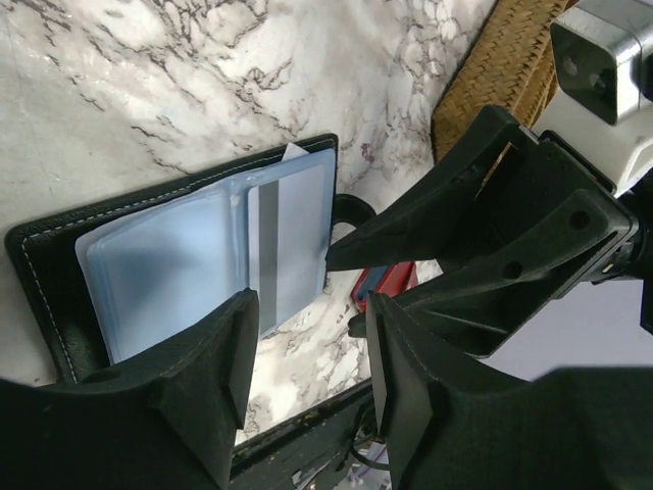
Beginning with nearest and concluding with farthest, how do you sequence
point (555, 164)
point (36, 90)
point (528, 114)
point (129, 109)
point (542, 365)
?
point (36, 90)
point (129, 109)
point (555, 164)
point (528, 114)
point (542, 365)

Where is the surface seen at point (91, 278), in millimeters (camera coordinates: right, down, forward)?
(-72, 8, 119)

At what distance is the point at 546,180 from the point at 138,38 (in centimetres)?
17.8

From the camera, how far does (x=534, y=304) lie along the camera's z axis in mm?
187

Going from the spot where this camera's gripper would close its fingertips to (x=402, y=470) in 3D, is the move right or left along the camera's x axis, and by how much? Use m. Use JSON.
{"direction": "right", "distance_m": 0.022}

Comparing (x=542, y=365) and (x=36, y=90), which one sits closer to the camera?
(x=36, y=90)

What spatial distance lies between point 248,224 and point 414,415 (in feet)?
0.41

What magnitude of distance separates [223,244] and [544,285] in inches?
5.70

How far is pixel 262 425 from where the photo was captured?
10.97 inches

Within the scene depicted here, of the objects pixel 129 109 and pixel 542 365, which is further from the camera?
pixel 542 365

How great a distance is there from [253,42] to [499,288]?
0.16 meters

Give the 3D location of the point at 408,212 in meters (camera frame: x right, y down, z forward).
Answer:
(0.043, -0.020, 0.217)

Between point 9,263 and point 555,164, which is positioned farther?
point 555,164

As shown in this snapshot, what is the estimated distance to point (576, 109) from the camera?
189 mm

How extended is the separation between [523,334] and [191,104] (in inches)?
30.81

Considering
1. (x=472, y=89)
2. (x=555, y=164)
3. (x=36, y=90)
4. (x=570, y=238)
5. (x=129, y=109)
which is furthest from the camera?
(x=472, y=89)

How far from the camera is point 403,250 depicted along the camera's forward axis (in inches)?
9.45

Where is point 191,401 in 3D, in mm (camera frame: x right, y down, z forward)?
(-27, 29, 77)

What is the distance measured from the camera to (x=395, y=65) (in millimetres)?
260

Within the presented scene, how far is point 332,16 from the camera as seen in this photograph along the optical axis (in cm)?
18.9

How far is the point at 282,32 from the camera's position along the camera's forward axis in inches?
6.52

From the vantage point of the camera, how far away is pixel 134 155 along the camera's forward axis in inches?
5.12

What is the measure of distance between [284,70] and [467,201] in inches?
4.77

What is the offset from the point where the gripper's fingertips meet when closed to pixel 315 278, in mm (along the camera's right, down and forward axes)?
(-2, -1, 102)

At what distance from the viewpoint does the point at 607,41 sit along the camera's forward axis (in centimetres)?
15.0

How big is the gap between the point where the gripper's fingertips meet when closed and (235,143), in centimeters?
7.3

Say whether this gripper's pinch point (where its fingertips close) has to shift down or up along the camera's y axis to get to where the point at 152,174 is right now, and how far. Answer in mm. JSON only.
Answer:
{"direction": "up", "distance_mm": 45}
